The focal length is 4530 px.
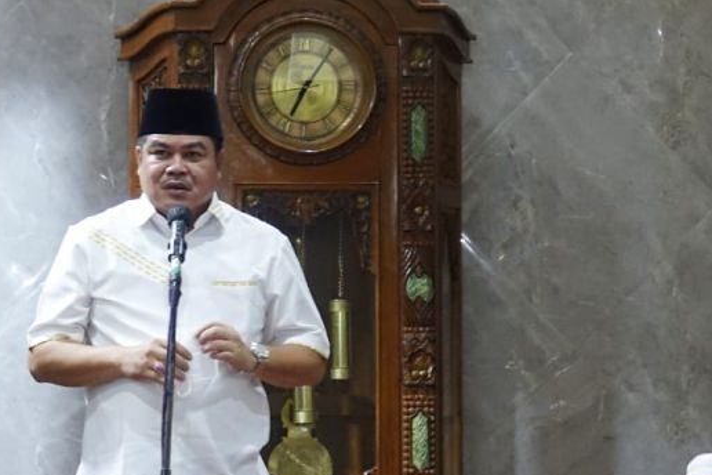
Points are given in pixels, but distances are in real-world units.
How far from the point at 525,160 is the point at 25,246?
1.54 meters

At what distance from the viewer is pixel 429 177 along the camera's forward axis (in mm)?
12527

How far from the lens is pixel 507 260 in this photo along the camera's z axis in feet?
44.7

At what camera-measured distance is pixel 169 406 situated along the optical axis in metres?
8.75

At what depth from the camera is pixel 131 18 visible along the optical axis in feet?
44.0

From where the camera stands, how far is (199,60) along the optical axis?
41.0 ft

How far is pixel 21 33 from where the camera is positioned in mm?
13385

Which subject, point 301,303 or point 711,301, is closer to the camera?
point 301,303

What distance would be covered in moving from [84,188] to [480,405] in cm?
135

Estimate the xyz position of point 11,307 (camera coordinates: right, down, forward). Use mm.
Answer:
(-1012, 205, 13306)

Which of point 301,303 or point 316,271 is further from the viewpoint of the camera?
point 316,271

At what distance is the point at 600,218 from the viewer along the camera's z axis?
13701 mm

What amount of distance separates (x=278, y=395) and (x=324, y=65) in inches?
36.6

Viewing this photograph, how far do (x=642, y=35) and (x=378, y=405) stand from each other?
184 centimetres

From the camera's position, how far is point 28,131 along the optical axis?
13349mm

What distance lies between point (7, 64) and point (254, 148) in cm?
114

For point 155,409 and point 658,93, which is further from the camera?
point 658,93

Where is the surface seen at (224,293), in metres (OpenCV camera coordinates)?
(-0.28, 0.12, 9.76)

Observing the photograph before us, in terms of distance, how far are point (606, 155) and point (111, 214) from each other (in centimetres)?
402

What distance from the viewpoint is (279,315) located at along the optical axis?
9.84 m

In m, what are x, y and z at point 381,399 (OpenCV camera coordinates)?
(0.07, 0.45, 12.52)
